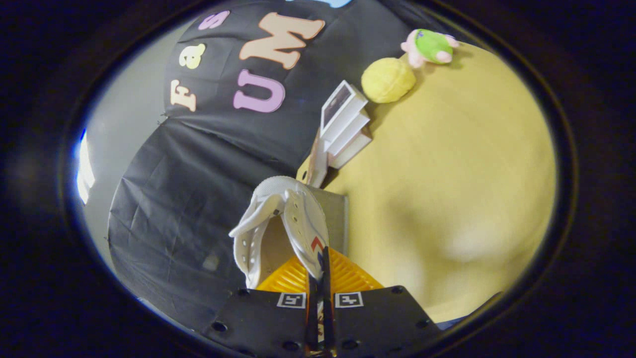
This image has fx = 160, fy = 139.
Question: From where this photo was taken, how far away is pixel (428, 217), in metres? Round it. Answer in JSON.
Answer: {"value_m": 0.20}

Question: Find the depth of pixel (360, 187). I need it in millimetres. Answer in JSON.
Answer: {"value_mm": 394}

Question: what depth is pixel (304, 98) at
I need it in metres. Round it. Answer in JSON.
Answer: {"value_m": 0.80}

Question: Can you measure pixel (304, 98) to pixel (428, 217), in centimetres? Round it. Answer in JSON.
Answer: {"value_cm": 90}

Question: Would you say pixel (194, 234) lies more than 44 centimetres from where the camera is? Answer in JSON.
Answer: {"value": true}

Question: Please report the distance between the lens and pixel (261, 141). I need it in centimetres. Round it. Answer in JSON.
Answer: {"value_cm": 113}

